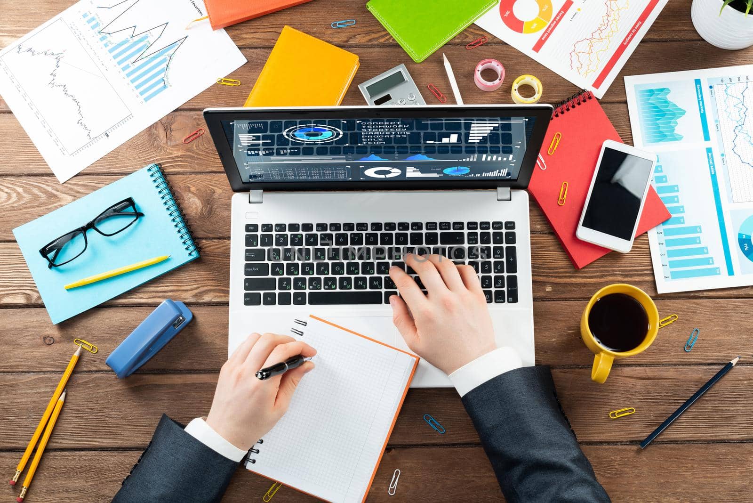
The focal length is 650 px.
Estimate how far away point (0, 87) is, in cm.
87.5
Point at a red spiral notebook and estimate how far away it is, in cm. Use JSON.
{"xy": [579, 172], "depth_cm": 84.7}
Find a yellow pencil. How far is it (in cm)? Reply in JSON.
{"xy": [47, 415], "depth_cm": 82.0}
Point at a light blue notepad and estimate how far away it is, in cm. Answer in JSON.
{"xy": [106, 248], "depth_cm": 84.2}
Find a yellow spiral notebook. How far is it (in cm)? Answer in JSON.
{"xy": [303, 73], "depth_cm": 85.8}
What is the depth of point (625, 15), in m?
0.867
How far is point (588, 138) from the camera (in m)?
0.852
